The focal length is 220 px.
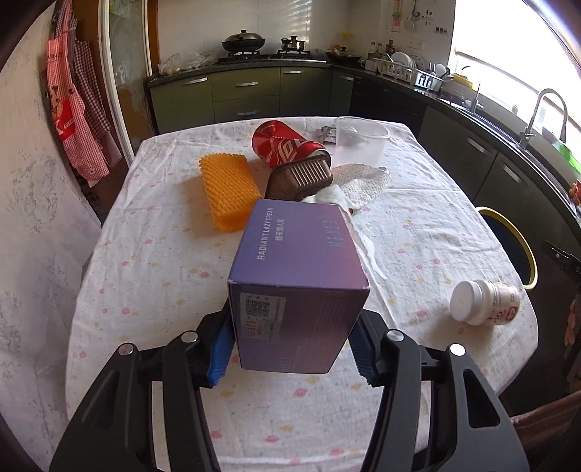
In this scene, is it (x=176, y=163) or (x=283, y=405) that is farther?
(x=176, y=163)

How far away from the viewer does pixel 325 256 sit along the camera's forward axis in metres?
0.089

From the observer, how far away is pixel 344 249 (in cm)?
9.4

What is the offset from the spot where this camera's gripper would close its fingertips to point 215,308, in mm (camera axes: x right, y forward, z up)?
(-63, 49, -25)

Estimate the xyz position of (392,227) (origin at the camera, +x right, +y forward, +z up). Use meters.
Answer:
(0.126, 0.250, 0.015)

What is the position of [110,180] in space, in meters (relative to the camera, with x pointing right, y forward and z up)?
(-0.877, 0.816, 0.292)

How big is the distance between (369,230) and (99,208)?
1334 mm

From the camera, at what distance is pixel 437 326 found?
0.167m

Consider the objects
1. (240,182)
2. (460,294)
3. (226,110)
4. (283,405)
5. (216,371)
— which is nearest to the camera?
(216,371)

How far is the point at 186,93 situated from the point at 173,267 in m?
1.416

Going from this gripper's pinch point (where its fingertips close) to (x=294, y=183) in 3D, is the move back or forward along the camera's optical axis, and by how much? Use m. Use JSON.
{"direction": "forward", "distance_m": 0.079}

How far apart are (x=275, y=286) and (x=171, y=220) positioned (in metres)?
0.223

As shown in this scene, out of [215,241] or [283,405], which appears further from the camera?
[215,241]

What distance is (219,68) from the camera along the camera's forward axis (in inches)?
41.44

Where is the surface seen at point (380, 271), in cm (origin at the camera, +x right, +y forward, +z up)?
(9.2, 20.9, -3.2)

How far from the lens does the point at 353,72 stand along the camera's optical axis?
3.550 feet

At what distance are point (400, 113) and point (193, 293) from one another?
46.87 inches

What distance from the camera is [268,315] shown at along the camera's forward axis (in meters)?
0.083

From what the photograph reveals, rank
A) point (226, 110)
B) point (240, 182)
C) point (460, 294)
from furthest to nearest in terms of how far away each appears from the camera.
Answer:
point (226, 110)
point (240, 182)
point (460, 294)

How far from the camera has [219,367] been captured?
0.232 ft

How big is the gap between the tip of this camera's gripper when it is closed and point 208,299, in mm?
90

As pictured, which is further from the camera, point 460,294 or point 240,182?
point 240,182

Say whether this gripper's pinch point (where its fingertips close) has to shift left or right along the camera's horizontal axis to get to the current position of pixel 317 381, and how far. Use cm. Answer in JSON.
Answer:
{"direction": "right", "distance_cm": 2.2}

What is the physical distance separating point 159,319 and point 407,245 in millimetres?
269

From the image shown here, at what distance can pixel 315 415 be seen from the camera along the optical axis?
0.124m

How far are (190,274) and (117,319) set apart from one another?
0.302 feet

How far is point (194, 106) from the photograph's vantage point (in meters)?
1.182
